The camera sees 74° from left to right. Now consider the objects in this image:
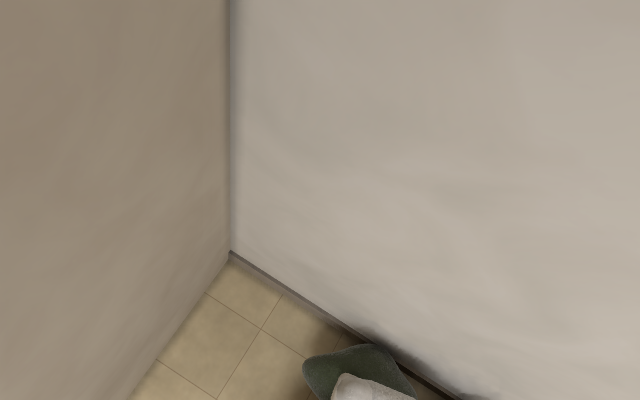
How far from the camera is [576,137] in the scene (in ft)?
1.943

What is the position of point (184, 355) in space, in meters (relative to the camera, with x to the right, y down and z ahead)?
(-0.663, 0.761, 2.086)

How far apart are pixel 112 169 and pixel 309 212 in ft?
2.171

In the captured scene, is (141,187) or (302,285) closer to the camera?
(141,187)

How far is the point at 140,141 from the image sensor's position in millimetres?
738

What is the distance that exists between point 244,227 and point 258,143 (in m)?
0.719

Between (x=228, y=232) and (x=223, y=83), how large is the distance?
42.23 inches

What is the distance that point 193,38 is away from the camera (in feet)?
2.302

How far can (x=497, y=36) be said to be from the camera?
536 mm

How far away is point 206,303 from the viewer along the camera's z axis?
2.196 m

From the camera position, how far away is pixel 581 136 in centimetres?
58.7

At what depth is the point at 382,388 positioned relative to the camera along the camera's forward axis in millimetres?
1746

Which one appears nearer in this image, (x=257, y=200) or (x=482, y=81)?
(x=482, y=81)

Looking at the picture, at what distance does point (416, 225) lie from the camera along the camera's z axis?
1012mm

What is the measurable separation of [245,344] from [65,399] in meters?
1.054

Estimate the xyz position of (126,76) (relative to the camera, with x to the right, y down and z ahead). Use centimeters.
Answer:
(-27.2, -17.4, 59.9)

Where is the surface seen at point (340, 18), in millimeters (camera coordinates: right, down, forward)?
(31, -274, 644)

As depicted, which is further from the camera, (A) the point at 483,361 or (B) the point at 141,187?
(A) the point at 483,361

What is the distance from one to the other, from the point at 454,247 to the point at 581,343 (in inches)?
16.04

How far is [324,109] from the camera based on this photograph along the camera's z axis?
2.764 ft

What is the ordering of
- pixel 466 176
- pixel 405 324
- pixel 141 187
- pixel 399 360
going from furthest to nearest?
pixel 399 360
pixel 405 324
pixel 141 187
pixel 466 176

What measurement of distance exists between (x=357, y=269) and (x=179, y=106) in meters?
0.870

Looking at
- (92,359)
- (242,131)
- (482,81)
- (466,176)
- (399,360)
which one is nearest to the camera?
(482,81)
